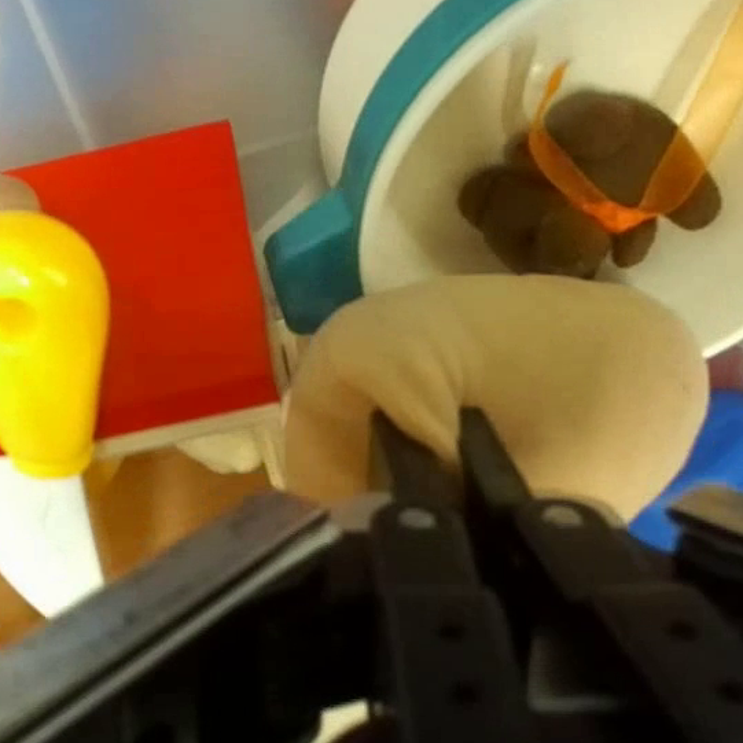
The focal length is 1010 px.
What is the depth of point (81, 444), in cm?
17.7
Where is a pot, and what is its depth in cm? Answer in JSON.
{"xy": [425, 87], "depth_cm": 19.1}
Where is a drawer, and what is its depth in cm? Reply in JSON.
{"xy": [170, 291], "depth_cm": 20.8}
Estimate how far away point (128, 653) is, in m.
0.098
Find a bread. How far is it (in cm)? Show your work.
Position in the image: (567, 361)
Edges: (293, 381), (707, 406)
Size in the image = sqrt((707 - 293)**2 + (406 - 381)**2) = 415 px
True size ~ 7.2 cm
Distance from the camera = focal length * true size / size in the image = 1010 * 7.2 / 415 = 17.5 cm
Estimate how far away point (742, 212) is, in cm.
26.0
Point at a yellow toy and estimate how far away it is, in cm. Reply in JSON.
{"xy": [25, 348], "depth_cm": 15.3}
